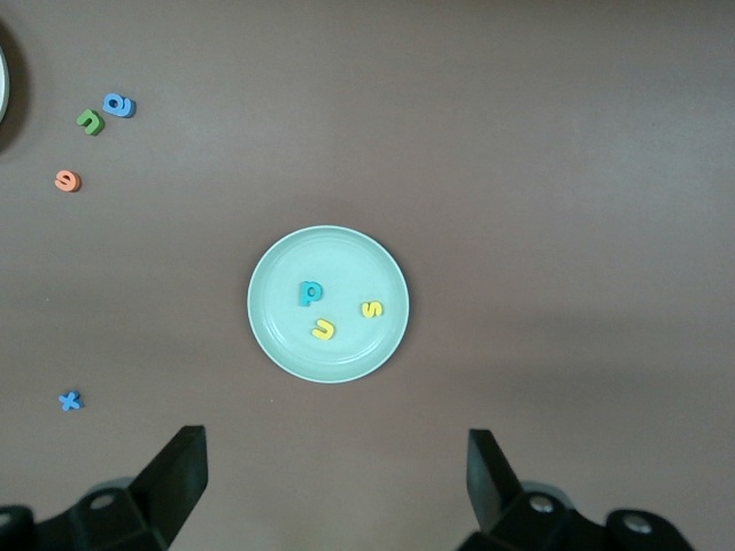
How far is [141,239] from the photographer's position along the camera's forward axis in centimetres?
56.8

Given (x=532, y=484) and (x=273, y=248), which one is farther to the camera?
(x=532, y=484)

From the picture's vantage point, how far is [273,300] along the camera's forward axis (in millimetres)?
564

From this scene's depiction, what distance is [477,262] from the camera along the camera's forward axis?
554 millimetres

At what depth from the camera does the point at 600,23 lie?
505 millimetres

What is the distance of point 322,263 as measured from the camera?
557 millimetres

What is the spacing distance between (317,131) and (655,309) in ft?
1.558

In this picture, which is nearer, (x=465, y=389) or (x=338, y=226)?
(x=338, y=226)

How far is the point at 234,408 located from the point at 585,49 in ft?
2.048

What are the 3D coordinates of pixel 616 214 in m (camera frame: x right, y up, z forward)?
(0.299, 0.077, 0.537)

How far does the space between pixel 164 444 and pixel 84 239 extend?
0.979ft

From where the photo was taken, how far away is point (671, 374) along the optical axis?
0.567m

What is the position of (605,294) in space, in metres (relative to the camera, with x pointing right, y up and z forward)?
(0.295, -0.022, 0.554)

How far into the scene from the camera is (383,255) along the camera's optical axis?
53.7cm

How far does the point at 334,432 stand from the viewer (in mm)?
600

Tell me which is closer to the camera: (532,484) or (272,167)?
(272,167)

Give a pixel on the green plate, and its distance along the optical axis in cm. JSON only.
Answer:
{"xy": [345, 258], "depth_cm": 55.4}

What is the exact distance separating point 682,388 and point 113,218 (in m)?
0.766
